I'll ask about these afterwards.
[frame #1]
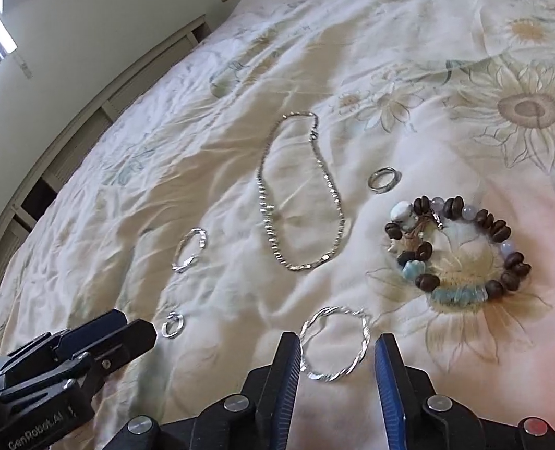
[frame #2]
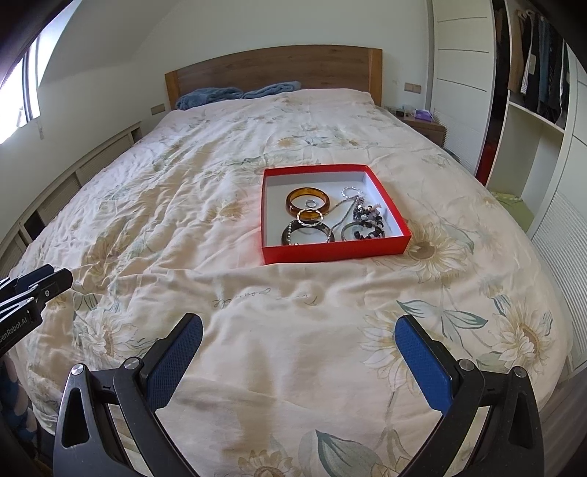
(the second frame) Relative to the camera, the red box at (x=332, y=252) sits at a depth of 0.288 m.
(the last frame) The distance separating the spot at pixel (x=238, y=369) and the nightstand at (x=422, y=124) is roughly 1.903 m.
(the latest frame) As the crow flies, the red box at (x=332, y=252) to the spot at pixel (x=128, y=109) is 2.453 m.
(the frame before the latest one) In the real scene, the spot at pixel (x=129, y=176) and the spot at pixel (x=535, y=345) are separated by 0.440 m, point to point.
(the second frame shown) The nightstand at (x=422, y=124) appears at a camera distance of 1.374 m.
